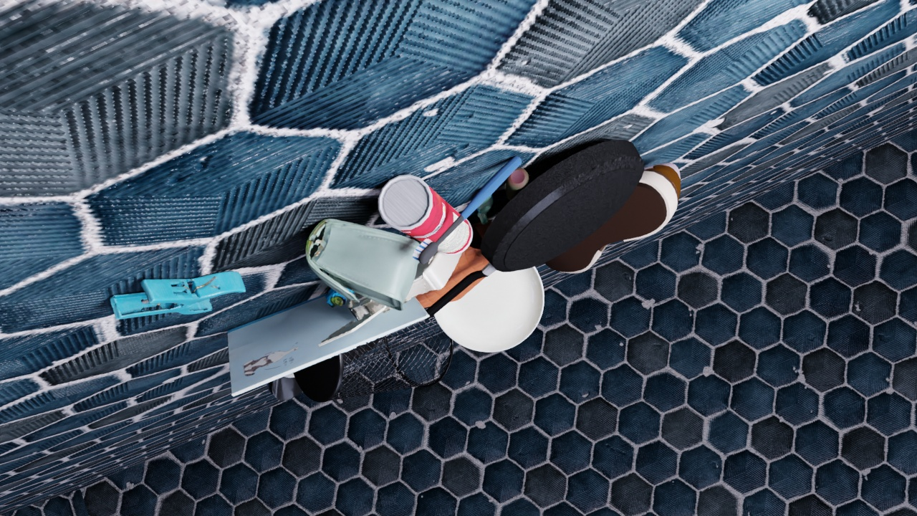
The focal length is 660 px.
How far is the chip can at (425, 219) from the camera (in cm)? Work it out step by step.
Opposite edges: (384, 185), (464, 251)
True size across the view ≈ 10.8 cm
Size in pixels = √((464 - 384)² + (251 - 185)²) = 104 px
Distance = focal length × true size / size in pixels = 660 × 10.8 / 104 = 68.5 cm
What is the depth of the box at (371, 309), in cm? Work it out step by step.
Opposite edges: (320, 342), (457, 265)
True size across the view ≈ 19.1 cm
Size in pixels = √((457 - 320)² + (342 - 265)²) = 157 px
Distance = focal length × true size / size in pixels = 660 × 19.1 / 157 = 80.3 cm
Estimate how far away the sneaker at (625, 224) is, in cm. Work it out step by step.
Opposite edges: (565, 272), (677, 167)
True size across the view ≈ 24.4 cm
Size in pixels = √((677 - 565)² + (272 - 167)²) = 154 px
Distance = focal length × true size / size in pixels = 660 × 24.4 / 154 = 104.6 cm
